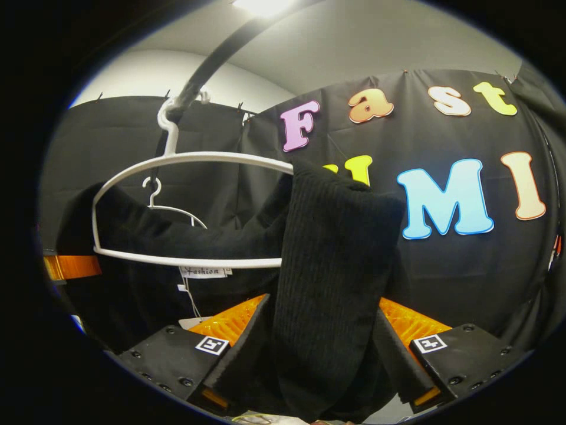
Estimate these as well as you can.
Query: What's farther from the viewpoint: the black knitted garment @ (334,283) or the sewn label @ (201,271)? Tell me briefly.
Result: The sewn label, by depth.
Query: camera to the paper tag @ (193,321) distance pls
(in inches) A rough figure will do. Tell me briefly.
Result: About 6 inches from the camera.
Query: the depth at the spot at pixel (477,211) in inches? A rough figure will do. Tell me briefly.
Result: I'd say 15 inches.
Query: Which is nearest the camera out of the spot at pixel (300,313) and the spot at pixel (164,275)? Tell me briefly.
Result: The spot at pixel (300,313), I think.
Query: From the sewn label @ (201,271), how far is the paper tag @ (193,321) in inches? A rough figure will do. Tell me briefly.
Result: 3 inches or so.
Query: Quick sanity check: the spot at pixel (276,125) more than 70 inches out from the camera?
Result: no
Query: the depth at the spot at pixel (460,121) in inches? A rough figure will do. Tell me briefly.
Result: Roughly 16 inches.
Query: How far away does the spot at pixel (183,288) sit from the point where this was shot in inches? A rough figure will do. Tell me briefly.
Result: It's 6 inches away.
